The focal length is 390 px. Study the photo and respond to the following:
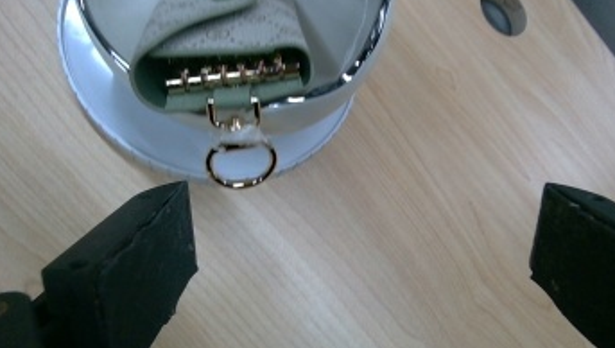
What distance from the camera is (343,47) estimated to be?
0.164 m

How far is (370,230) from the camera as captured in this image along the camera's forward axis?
244 millimetres

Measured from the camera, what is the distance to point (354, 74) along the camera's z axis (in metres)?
0.157

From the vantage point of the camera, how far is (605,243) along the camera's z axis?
6.8 cm

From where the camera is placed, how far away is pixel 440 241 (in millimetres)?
256

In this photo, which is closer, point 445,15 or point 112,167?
point 112,167

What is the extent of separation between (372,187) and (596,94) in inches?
9.74

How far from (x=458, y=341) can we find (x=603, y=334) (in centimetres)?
19.5

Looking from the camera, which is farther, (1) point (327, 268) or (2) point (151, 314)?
(1) point (327, 268)

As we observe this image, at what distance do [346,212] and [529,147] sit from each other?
0.167m

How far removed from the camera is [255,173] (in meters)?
0.217

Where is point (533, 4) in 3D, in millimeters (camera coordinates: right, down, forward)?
(203, -152, 336)

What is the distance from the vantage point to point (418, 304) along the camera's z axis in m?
0.242

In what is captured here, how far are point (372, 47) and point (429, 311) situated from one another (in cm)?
17.1

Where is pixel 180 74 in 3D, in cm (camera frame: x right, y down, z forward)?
(-4.6, -3.6, 14.5)

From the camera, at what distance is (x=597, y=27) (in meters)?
1.250

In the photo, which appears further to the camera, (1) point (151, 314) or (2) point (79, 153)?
(2) point (79, 153)

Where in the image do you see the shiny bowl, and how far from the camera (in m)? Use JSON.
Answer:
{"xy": [372, 43], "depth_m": 0.154}

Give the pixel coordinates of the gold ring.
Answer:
[241,164]

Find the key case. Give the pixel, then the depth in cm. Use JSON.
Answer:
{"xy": [219, 43], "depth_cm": 13.9}
